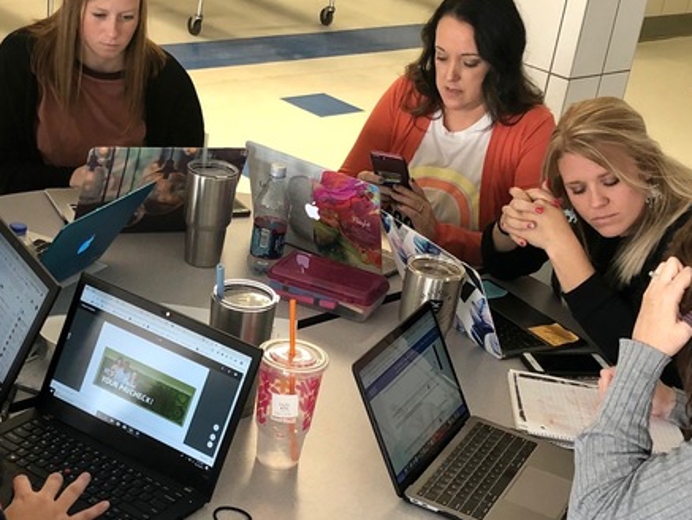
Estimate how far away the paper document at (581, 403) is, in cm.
224.6
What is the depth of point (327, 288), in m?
2.43
